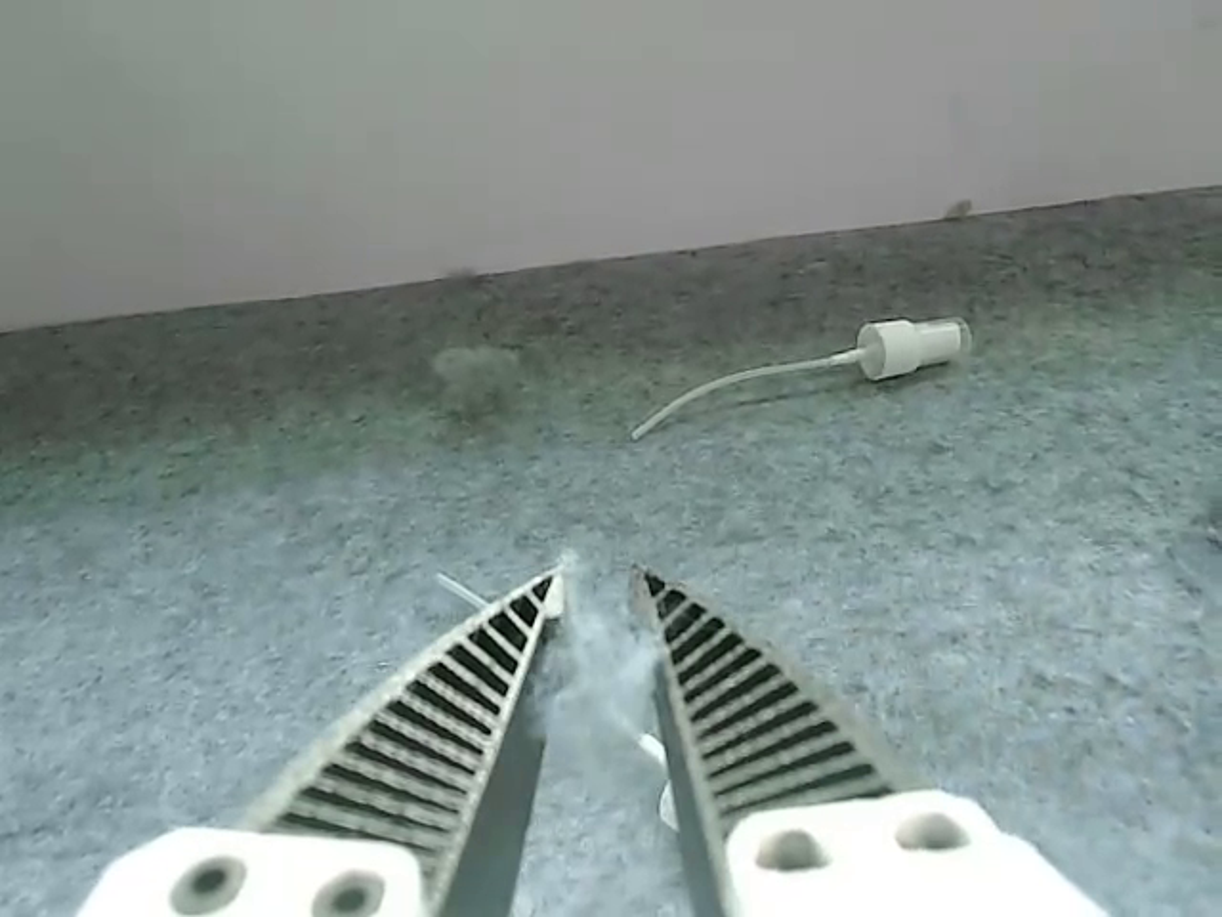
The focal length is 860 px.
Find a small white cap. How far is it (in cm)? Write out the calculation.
Location: (902, 344)
Edges: (864, 352), (970, 337)
Apparent size = √((970 − 864)² + (352 − 337)²) = 107 px
Physical size ≈ 4.6 cm
Depth = focal length × physical size ÷ apparent size = 860 × 4.6 ÷ 107 = 37.0 cm
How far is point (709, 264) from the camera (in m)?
0.447
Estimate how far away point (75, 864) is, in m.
0.220
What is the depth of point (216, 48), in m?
0.384
